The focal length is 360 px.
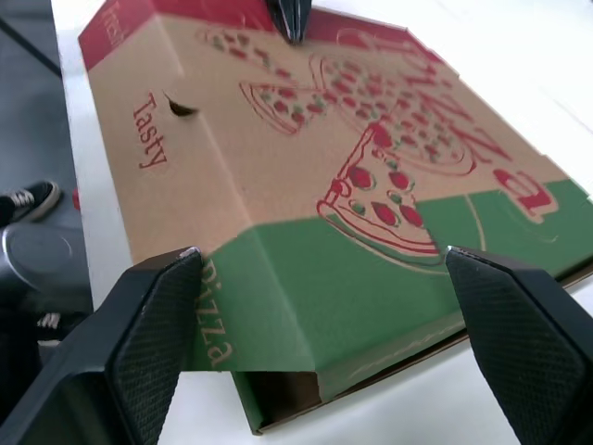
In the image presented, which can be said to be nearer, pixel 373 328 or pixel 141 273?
pixel 141 273

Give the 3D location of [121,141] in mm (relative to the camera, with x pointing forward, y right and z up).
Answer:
(140, -67, 32)

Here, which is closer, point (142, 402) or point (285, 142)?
point (142, 402)

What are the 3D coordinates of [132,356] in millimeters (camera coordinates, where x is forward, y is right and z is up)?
(61, -27, -22)

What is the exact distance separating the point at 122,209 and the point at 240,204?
51 mm

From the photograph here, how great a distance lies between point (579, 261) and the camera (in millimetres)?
168

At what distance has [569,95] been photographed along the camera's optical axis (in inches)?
12.64

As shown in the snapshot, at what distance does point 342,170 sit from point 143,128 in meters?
0.077

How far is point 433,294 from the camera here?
11.6 cm

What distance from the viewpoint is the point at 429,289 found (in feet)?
0.384

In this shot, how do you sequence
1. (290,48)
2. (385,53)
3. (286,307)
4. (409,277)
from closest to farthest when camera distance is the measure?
1. (286,307)
2. (409,277)
3. (290,48)
4. (385,53)

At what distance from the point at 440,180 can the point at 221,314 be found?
114 mm

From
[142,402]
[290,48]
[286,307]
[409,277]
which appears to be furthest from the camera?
[290,48]

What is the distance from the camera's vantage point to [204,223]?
0.355 feet

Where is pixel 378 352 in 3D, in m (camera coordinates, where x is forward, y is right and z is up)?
(0.102, 0.024, -0.037)

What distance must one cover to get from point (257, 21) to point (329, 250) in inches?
5.87

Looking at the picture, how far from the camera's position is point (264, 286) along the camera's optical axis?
9.3 centimetres

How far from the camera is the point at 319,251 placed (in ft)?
0.339

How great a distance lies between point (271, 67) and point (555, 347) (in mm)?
155

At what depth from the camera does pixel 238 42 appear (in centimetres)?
17.3

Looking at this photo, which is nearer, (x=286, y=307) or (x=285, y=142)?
(x=286, y=307)

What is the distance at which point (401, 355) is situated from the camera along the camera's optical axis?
0.121 metres

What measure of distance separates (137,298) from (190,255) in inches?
1.09
